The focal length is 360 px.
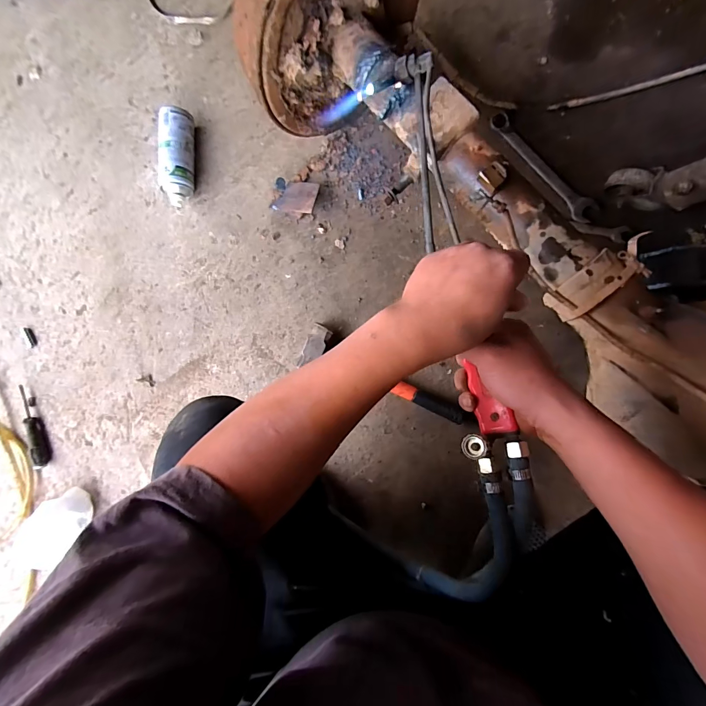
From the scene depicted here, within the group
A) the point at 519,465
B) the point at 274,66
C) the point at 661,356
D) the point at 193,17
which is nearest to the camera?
the point at 519,465

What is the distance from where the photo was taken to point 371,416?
70.0 centimetres

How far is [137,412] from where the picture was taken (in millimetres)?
788

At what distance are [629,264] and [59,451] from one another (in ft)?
3.69

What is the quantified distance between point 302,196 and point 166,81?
0.42 meters

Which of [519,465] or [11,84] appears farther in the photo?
[11,84]

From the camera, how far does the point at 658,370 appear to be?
40.3cm

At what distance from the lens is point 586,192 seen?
638mm

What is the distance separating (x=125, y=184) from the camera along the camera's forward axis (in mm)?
783

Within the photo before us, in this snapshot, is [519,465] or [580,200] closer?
[519,465]

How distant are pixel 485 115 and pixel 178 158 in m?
0.58

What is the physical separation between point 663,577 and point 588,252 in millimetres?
360

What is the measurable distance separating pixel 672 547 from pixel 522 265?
237mm

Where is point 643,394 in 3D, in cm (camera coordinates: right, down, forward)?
(33.4, 4.7, 41.6)

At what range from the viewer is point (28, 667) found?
17.0 centimetres

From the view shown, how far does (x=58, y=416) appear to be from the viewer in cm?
81.9

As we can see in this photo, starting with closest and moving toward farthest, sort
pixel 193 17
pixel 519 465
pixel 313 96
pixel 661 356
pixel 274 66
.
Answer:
pixel 519 465
pixel 661 356
pixel 274 66
pixel 313 96
pixel 193 17

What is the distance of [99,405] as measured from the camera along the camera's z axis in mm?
805

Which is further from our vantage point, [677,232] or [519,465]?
[677,232]

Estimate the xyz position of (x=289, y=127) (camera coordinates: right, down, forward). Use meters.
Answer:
(-0.106, -0.380, 0.609)

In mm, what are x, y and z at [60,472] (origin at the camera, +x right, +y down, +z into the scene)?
(-660, 271, 816)

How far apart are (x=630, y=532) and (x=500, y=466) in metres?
0.10

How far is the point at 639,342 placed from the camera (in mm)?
429
